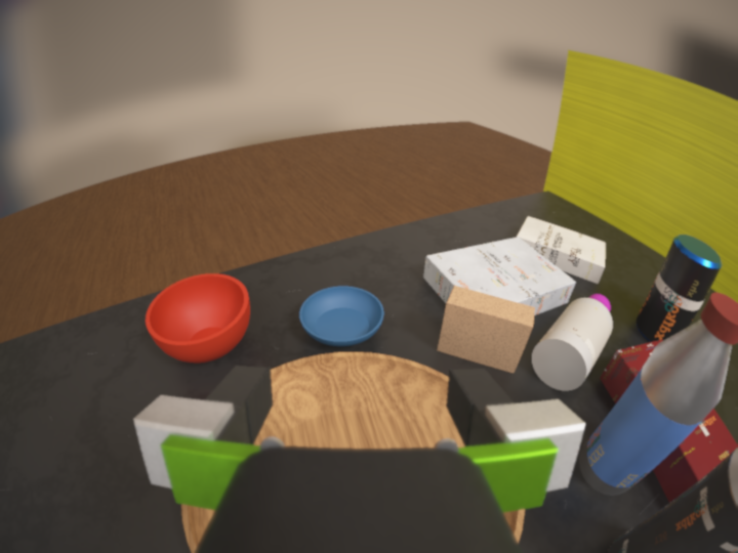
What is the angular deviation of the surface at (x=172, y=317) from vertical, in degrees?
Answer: 30°
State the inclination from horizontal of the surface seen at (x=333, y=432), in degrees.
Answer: 0°
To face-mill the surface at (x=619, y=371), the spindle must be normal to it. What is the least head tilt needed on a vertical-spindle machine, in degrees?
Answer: 90°
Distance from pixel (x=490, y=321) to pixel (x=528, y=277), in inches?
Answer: 4.9 in
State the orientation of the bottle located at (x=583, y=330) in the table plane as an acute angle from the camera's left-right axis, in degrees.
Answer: 42°
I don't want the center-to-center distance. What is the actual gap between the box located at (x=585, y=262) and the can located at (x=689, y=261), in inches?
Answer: 2.9 in
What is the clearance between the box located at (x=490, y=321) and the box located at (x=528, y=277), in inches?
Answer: 0.2 in
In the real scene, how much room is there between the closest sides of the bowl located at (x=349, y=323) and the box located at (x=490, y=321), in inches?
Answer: 2.2 in
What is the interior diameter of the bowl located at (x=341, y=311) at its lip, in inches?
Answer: 3.0 in
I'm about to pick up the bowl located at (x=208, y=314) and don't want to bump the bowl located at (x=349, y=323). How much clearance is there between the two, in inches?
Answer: 1.9 in
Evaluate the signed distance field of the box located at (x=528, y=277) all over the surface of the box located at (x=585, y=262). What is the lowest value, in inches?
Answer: 0.3 in
